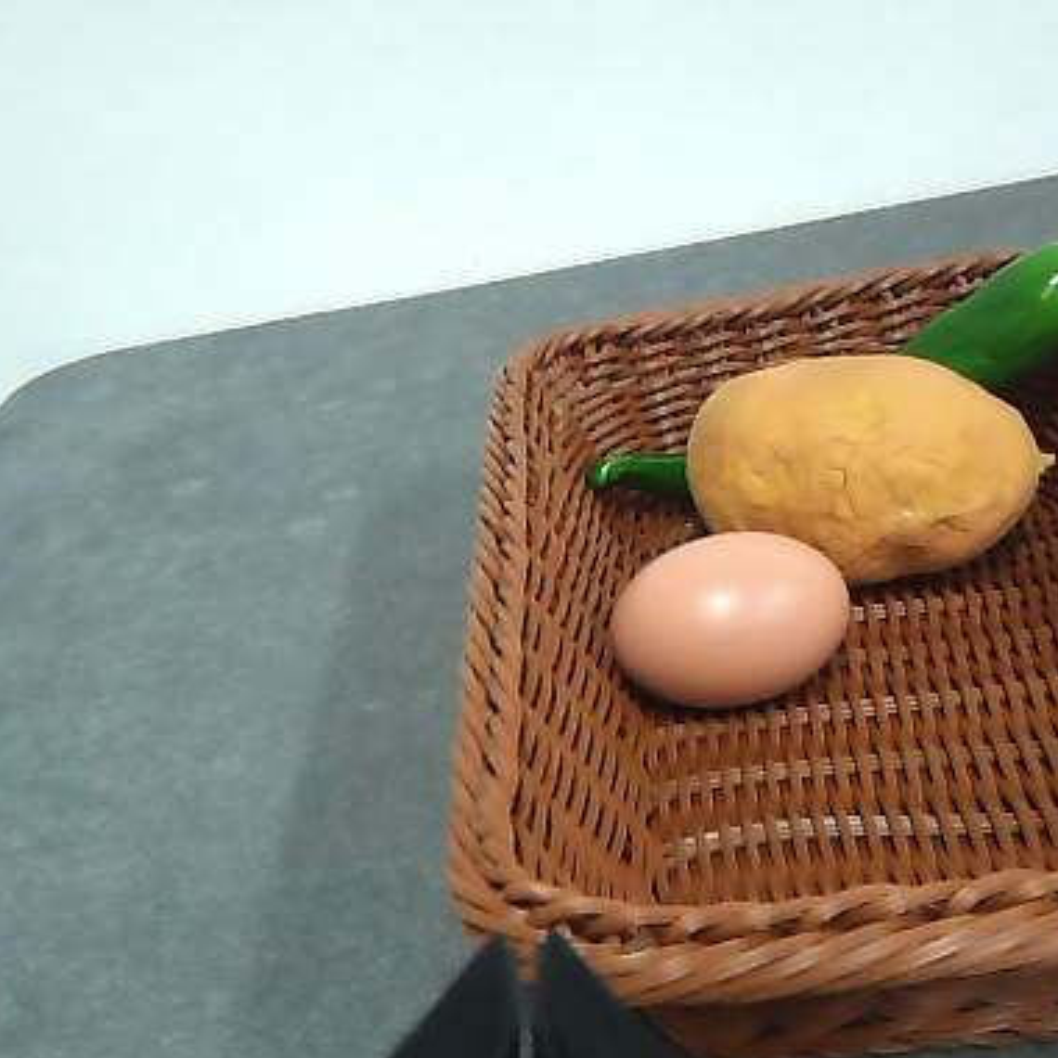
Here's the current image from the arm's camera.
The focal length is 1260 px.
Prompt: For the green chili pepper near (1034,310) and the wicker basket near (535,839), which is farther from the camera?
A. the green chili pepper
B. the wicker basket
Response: A.

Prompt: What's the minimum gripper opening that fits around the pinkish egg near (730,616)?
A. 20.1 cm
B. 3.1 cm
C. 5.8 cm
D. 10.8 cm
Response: C.

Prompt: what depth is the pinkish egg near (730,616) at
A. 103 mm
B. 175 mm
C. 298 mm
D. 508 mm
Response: C.

